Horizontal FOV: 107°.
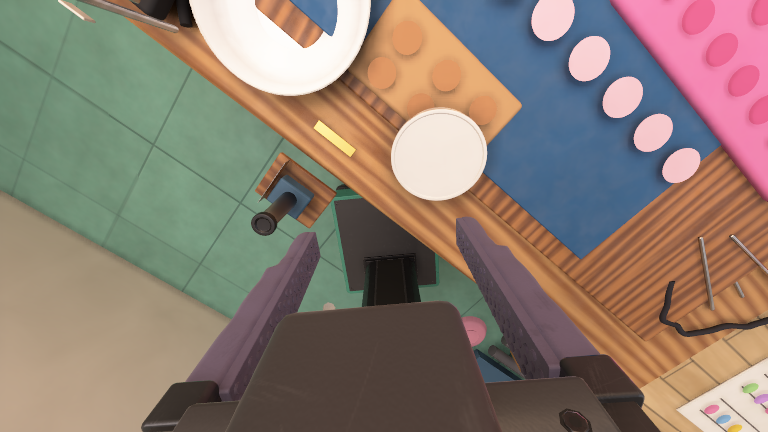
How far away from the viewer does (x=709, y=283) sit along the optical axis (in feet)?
1.931

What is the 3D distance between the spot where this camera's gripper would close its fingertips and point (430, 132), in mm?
322

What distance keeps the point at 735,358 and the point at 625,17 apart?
33.10 inches

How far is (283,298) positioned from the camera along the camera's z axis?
113 millimetres

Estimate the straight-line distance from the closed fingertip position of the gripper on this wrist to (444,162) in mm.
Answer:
332

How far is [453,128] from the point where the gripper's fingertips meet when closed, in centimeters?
32.7

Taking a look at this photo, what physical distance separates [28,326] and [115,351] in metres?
0.279

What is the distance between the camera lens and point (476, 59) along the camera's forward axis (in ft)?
1.440

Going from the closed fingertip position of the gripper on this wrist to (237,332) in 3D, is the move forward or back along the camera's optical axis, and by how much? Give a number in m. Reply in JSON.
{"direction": "back", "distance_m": 0.076}

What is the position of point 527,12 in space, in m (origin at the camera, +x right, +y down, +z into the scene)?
(0.211, -0.299, 0.419)

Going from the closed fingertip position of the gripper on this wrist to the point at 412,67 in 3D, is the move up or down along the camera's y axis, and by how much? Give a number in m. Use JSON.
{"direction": "up", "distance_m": 0.242}

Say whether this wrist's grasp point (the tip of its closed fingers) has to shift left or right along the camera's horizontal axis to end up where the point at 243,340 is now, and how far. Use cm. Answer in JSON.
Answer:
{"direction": "left", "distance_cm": 4.5}

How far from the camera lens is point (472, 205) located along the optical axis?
21.39 inches

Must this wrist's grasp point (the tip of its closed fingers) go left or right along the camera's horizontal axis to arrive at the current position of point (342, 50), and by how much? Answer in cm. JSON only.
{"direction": "left", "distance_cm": 6.4}

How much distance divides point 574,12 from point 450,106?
0.676ft

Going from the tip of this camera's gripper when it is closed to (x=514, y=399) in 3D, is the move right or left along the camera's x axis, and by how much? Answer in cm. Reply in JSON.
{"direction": "right", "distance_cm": 2.3}

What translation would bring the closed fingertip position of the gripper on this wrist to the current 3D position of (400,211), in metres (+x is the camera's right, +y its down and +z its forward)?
(0.030, -0.021, 0.380)

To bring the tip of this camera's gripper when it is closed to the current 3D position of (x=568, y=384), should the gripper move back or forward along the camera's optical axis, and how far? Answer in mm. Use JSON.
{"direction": "back", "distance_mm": 113}

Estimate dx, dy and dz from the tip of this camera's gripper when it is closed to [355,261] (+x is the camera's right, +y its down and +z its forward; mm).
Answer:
(-117, 172, 992)

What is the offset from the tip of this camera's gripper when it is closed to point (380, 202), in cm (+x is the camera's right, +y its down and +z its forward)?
(-0.8, -3.8, 37.4)
